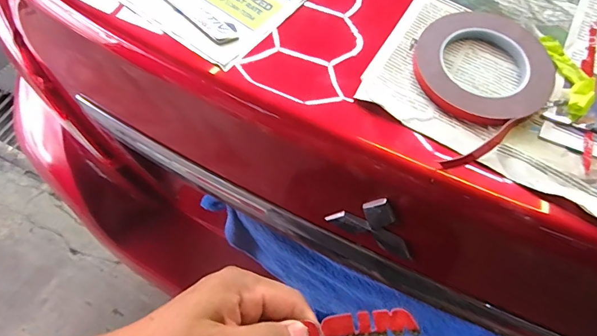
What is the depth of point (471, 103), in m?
0.364
